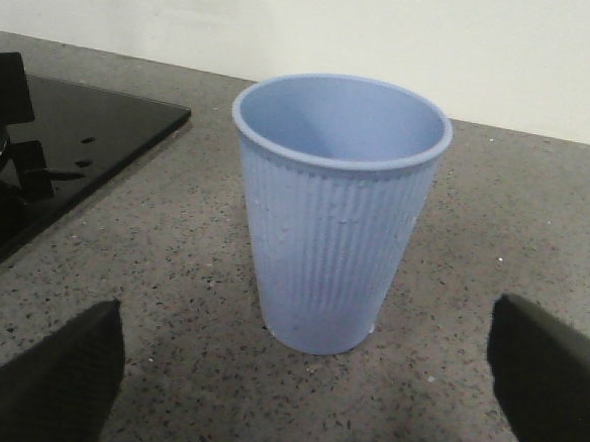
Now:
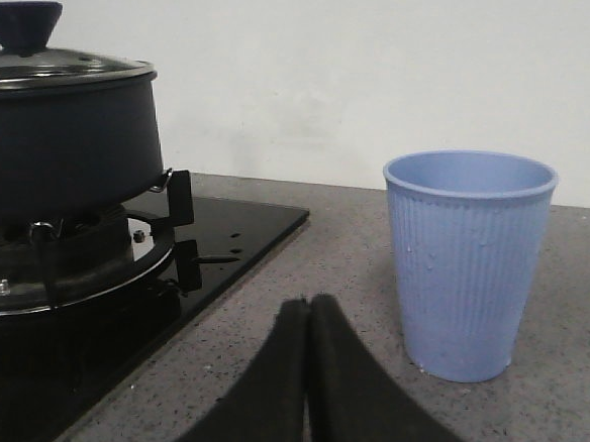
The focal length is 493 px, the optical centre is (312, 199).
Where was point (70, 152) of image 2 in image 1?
out of view
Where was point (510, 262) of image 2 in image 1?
[376, 243]
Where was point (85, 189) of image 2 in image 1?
out of view
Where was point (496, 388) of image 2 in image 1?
[352, 362]
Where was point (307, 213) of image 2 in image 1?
[188, 114]
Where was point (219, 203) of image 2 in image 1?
[79, 91]
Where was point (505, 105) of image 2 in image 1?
[429, 1]
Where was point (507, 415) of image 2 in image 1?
[356, 400]
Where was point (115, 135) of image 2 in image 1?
out of view
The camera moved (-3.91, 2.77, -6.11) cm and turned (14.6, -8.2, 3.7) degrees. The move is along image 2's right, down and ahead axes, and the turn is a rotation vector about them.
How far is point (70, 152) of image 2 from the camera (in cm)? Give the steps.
Same point in image 1: out of view, so can't triangulate
Depth by eye ≈ 31.0 cm
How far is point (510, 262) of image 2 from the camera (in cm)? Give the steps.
Same point in image 1: (376, 243)
Lens distortion: small
With the camera's turn undone = (376, 243) rotated by (-14.6, 8.2, -3.7) degrees = (463, 372)
Shift in y = 372 − 262 = 110 px
Pixels from centre = 372 − 199 = 173 px
Depth = (focal length × move down − pixels from centre × move ahead) / shift = (493 × 2.77 − 173 × (-6.11)) / 110 = (1365.61 − (-1057.03)) / 110 = 2422.64 / 110 = 22.0 cm
